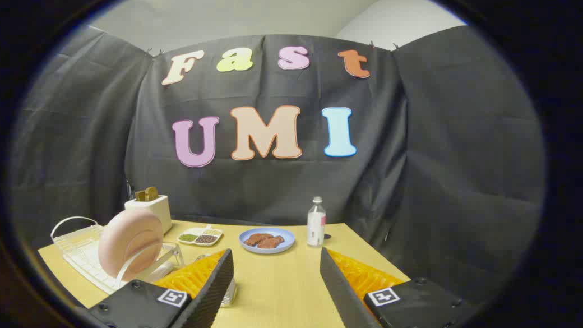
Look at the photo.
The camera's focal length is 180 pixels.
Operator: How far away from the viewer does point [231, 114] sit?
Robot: 934 millimetres
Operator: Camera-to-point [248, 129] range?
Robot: 932 millimetres
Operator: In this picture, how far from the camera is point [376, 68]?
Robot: 917 millimetres
